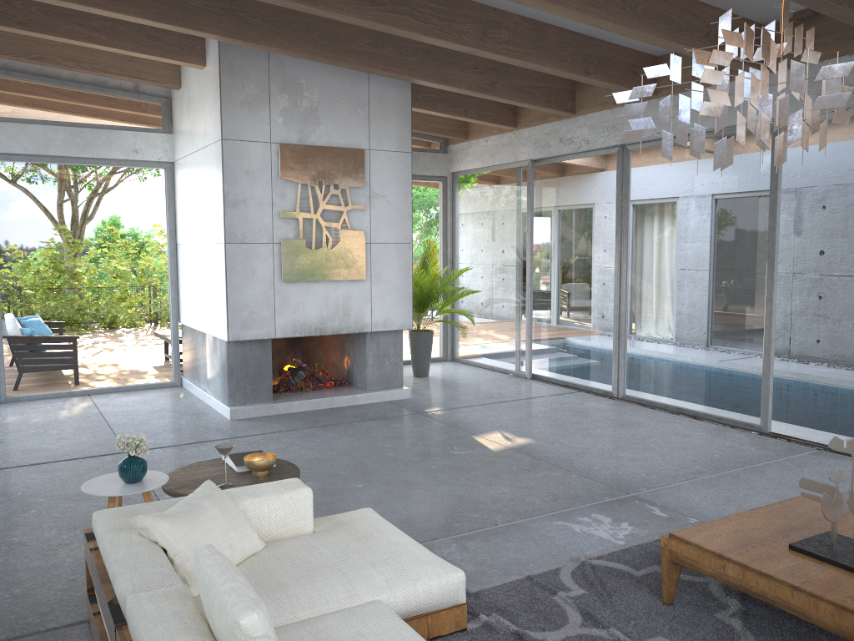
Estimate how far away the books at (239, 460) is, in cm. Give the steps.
Edges: (228, 455), (265, 451)
Physical size ≈ 21.2 cm
Apparent size = √((265 - 228)² + (455 - 451)²) = 37 px
Focal length ≈ 740 px
Depth = focal length · physical size / apparent size = 740 · 21.2 / 37 = 424.0 cm
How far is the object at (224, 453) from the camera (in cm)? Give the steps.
Edges: (224, 443), (228, 488)
Physical size ≈ 23.2 cm
Apparent size = √((228 - 224)² + (488 - 443)²) = 45 px
Depth = focal length · physical size / apparent size = 740 · 23.2 / 45 = 381.5 cm
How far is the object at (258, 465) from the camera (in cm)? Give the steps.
Edges: (243, 461), (276, 461)
Physical size ≈ 17.6 cm
Apparent size = 276 - 243 = 33 px
Depth = focal length · physical size / apparent size = 740 · 17.6 / 33 = 394.7 cm
